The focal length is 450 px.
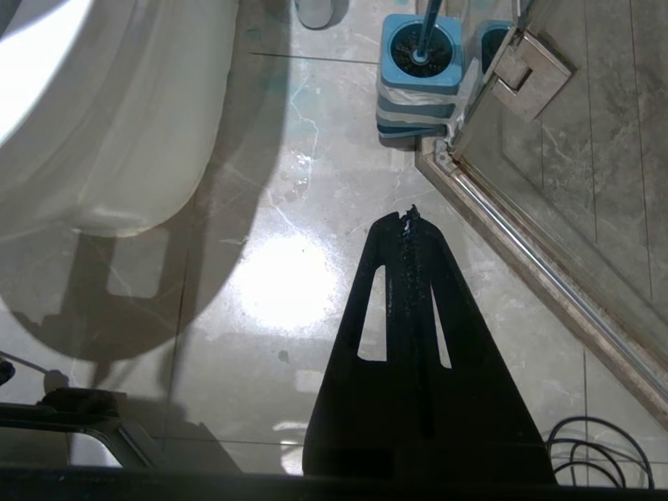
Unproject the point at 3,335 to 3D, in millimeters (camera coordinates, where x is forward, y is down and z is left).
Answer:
(651, 118, 454)

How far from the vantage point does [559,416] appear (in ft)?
2.063

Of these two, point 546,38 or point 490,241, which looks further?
point 490,241

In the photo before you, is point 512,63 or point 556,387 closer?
point 512,63

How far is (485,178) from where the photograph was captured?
2.007 ft

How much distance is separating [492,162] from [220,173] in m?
0.398

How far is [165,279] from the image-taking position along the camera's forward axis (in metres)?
0.670

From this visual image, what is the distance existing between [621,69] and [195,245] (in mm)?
562

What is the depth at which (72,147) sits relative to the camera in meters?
0.368

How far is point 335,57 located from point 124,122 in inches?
16.51

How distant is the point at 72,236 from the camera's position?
67.7 centimetres

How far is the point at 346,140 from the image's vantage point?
2.361 ft

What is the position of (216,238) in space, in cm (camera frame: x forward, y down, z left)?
(68.4, -1.7, 17.1)

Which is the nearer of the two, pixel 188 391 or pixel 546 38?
pixel 546 38

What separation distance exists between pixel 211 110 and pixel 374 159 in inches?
9.99

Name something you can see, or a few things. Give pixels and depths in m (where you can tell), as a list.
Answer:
- toilet brush (425, 35): 0.533 m
- glass shower door (607, 175)

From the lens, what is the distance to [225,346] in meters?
0.652

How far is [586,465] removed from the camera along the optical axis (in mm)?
609
